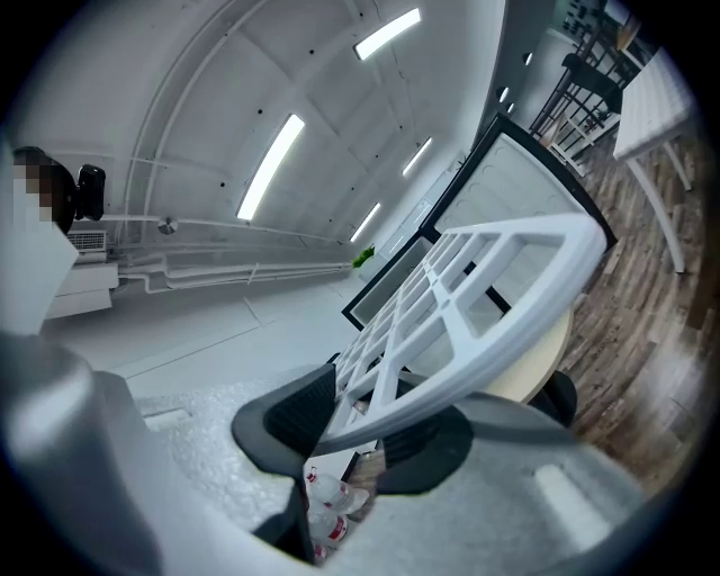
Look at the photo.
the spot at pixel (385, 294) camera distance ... 1.9 ft.
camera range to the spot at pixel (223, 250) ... 7.0 ft.
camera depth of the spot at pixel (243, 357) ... 5.8 ft.
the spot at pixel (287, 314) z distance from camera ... 9.0 ft.
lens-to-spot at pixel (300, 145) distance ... 7.0 ft.
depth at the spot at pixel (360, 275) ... 17.9 ft.
